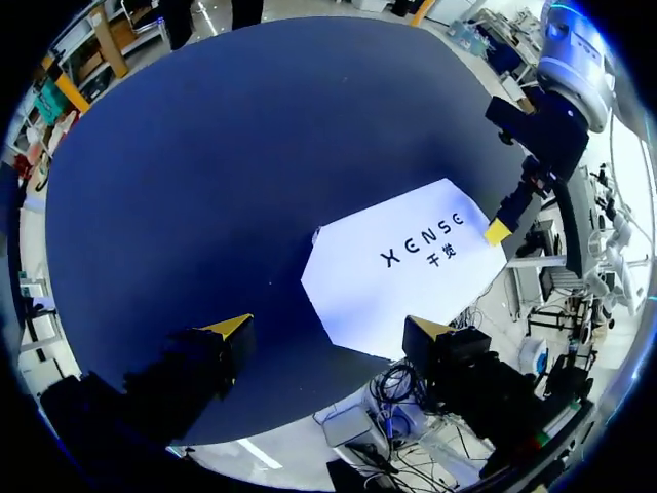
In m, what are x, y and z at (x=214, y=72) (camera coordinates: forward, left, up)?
(0.238, 0.193, 0.281)

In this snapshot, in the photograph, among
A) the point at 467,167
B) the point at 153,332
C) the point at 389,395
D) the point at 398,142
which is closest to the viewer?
the point at 153,332

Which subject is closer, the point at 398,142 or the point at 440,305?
the point at 440,305

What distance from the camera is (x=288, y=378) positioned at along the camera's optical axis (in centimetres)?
21.9

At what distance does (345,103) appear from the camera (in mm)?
278

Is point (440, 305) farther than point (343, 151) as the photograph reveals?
No

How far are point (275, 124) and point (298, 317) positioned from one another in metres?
0.243

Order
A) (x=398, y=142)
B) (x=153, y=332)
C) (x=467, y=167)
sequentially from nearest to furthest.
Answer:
(x=153, y=332) → (x=398, y=142) → (x=467, y=167)

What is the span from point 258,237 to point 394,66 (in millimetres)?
419

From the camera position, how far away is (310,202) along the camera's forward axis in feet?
0.815

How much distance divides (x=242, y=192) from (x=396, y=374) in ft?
3.526

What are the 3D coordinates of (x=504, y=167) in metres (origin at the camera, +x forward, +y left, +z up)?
(0.356, -0.399, 0.168)

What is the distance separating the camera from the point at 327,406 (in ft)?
0.733

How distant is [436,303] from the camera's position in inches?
8.17

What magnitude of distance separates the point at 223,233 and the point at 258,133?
0.445ft

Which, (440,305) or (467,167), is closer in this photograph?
(440,305)

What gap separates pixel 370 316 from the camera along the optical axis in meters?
0.200

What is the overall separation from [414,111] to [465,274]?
0.279 m

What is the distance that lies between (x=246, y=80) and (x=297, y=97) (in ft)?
0.298

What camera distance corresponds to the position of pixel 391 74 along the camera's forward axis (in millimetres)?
312

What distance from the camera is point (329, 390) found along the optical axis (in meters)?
0.227

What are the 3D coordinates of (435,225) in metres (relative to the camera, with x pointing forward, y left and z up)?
(0.238, -0.126, 0.019)

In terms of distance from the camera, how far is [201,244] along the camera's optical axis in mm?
216
